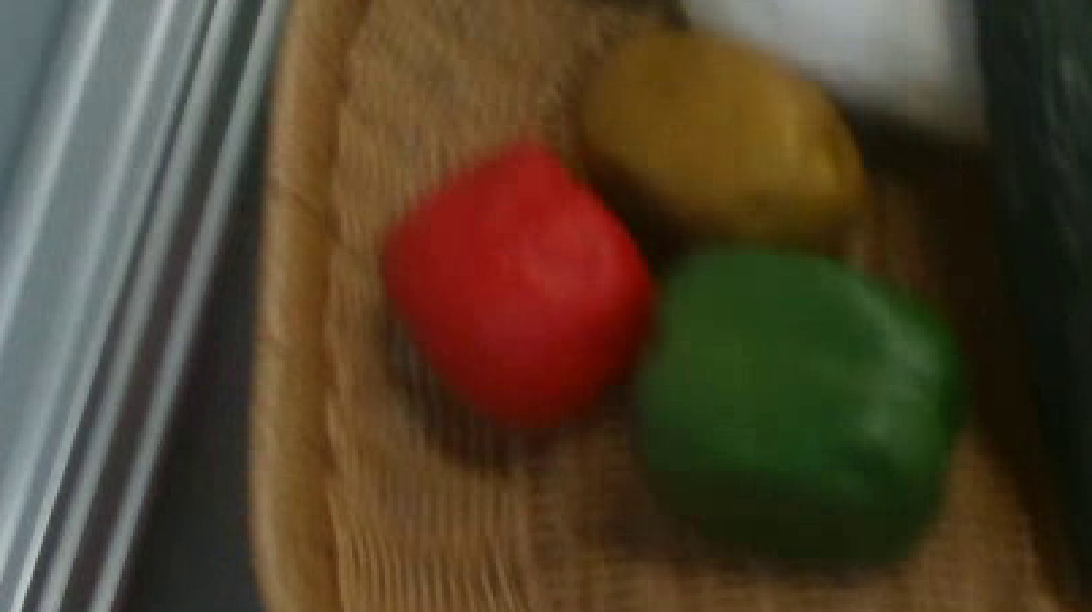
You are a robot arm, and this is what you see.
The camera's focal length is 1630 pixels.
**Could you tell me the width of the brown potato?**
Around 5.2cm across.

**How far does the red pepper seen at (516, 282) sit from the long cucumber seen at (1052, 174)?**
I'd say 14.0cm.

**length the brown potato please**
8.5cm.

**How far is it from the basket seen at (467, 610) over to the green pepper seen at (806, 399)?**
11.5cm

